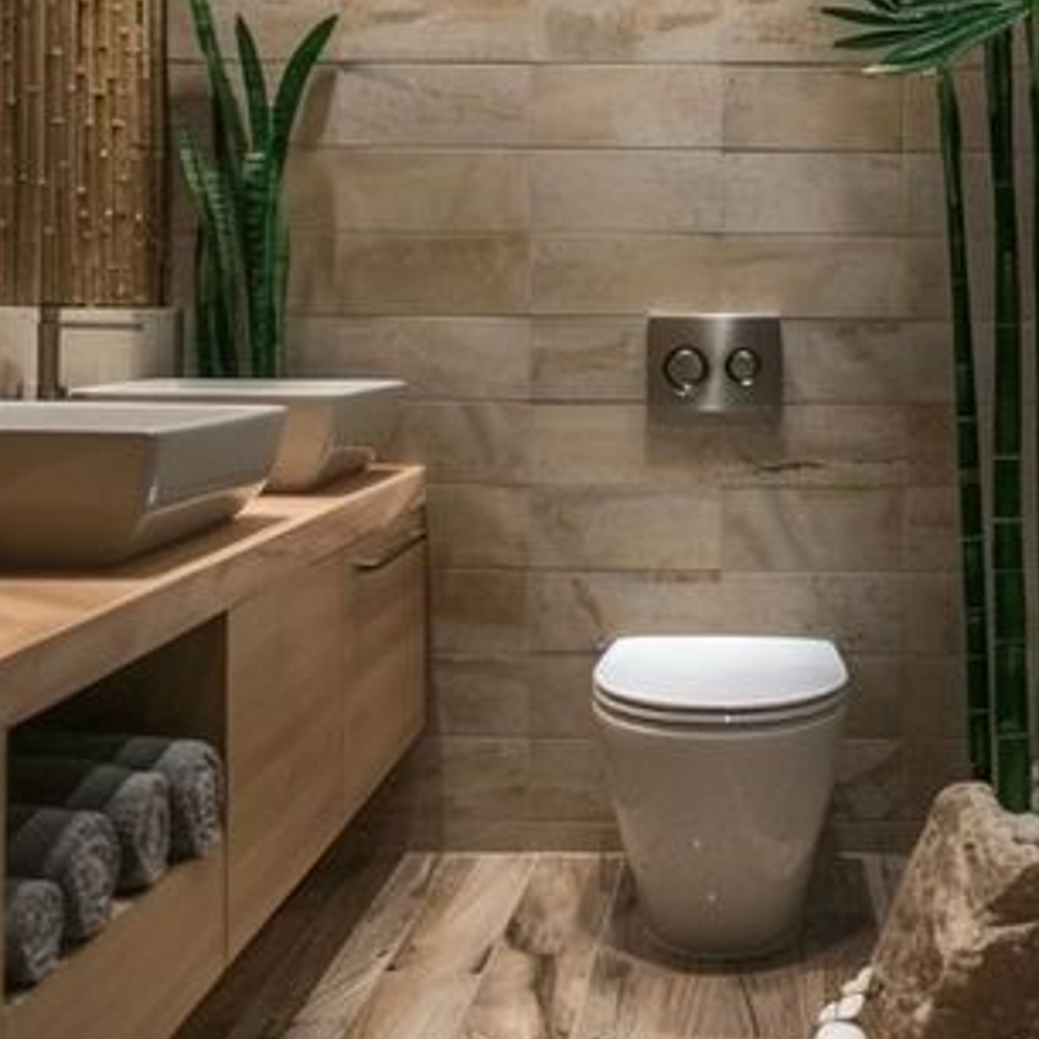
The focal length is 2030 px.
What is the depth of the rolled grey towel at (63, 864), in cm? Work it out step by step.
Edges: (70, 809), (70, 947)
True size ≈ 13.9 cm
Size in pixels = 947 − 809 = 138 px
Depth = focal length × true size / size in pixels = 2030 × 13.9 / 138 = 204.5 cm
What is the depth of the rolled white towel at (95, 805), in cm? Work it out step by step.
Edges: (9, 828), (171, 828)
True size ≈ 17.7 cm
Size in pixels = 171 − 9 = 162 px
Depth = focal length × true size / size in pixels = 2030 × 17.7 / 162 = 221.8 cm
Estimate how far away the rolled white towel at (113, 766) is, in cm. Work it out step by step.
Edges: (10, 784), (224, 804)
True size ≈ 25.1 cm
Size in pixels = √((224 − 10)² + (804 − 784)²) = 215 px
Depth = focal length × true size / size in pixels = 2030 × 25.1 / 215 = 237.0 cm
